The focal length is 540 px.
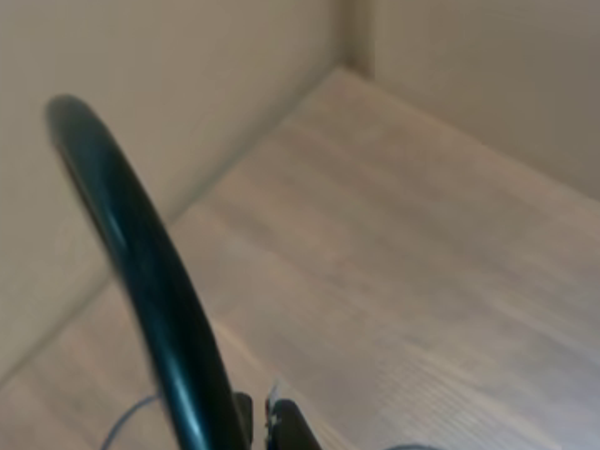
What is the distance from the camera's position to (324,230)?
0.64m

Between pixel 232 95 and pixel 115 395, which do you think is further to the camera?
pixel 232 95

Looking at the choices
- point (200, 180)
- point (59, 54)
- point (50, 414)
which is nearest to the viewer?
point (59, 54)

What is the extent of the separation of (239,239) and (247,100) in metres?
0.17

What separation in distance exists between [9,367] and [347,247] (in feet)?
1.32

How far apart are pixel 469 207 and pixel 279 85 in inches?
11.14

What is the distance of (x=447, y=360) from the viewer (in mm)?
545

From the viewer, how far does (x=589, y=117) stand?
55.0 centimetres

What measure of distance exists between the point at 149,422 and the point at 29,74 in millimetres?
351

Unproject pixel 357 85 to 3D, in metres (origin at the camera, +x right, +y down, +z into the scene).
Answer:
(0.077, -0.189, 0.744)

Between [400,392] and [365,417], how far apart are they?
0.04m

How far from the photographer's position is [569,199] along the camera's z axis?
2.044 ft

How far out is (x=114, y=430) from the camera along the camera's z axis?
543 mm

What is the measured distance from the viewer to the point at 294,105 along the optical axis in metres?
0.74

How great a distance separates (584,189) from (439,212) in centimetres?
16.0

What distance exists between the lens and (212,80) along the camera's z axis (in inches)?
23.69

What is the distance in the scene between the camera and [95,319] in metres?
0.61

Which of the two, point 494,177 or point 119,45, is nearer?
point 119,45

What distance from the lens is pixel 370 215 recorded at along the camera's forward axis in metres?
0.64

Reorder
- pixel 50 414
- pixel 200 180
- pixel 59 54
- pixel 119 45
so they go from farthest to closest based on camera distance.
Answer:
pixel 200 180 → pixel 50 414 → pixel 119 45 → pixel 59 54

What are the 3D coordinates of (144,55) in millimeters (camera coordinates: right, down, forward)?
(-148, -160, 507)

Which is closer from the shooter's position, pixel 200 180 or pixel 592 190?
pixel 592 190

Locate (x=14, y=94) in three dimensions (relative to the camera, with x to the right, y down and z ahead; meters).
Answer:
(-0.230, -0.105, 0.422)
